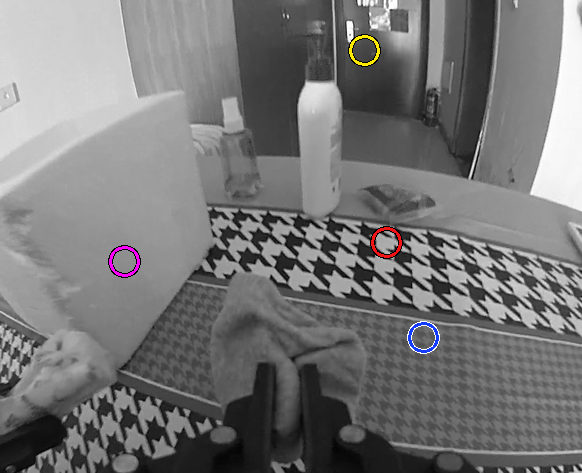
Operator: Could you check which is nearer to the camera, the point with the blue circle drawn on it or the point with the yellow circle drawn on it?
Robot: point with the blue circle drawn on it
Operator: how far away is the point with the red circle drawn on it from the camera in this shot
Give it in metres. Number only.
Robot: 0.309
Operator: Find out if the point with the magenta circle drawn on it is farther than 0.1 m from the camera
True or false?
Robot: True.
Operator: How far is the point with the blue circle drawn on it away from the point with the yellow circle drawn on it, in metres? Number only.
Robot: 3.666
